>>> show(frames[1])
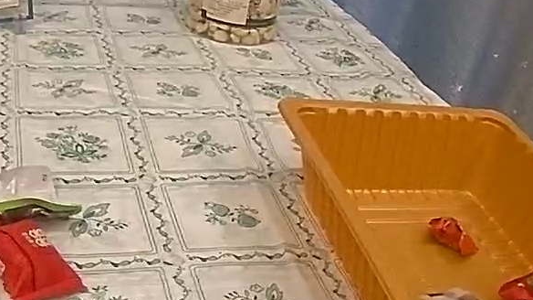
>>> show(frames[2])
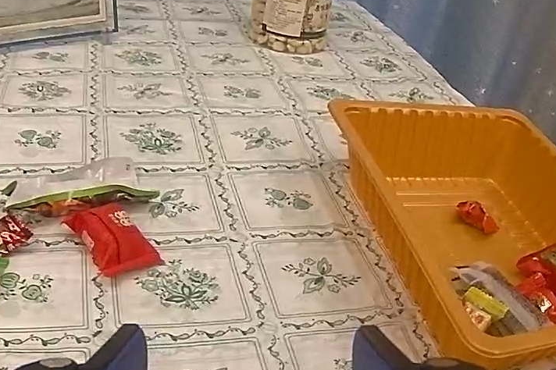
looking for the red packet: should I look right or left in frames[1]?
Left.
